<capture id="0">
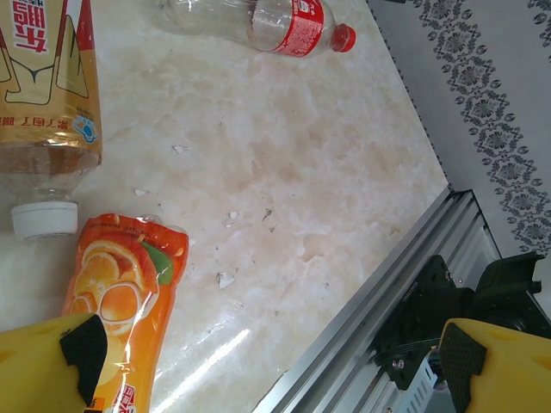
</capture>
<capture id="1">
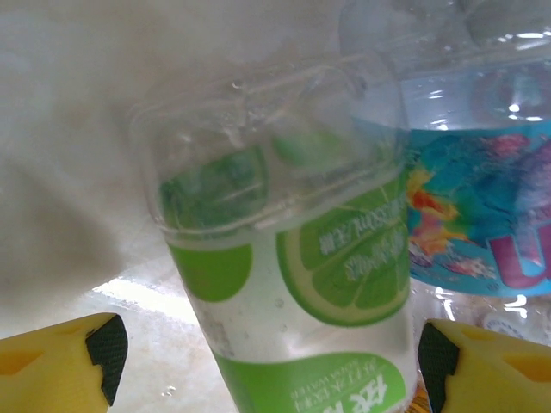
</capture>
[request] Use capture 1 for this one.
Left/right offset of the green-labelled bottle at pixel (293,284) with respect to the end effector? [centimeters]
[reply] Right: 0.4 centimetres
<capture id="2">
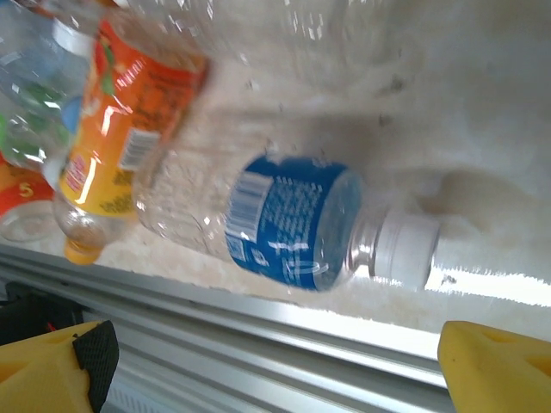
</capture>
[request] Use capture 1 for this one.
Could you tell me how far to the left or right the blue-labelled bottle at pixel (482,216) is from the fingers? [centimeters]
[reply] Right: 5.0 centimetres
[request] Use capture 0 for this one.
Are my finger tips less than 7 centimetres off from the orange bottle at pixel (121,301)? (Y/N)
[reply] N
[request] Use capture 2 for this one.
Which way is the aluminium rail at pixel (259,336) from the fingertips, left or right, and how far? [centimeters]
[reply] Left: 1.2 centimetres
